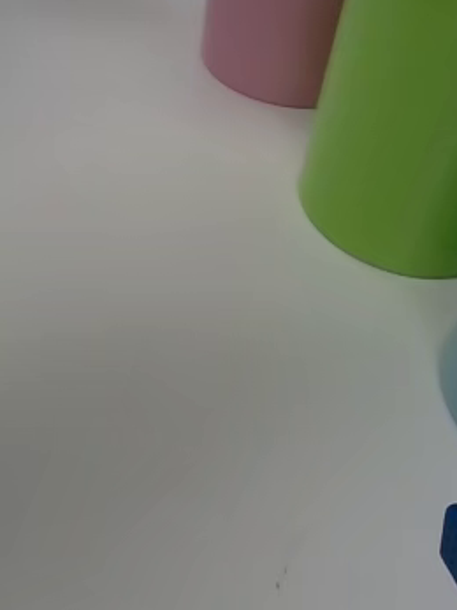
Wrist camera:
<question>What distance separates the surface at (x=95, y=477) from the camera in inches?</question>
<answer>around 12.6 in</answer>
<question>What distance separates the surface at (x=109, y=132) from the camera in inches?</question>
<answer>around 20.1 in</answer>
<question>What distance separates the surface at (x=296, y=171) from the camera in inches?</question>
<answer>around 20.2 in</answer>
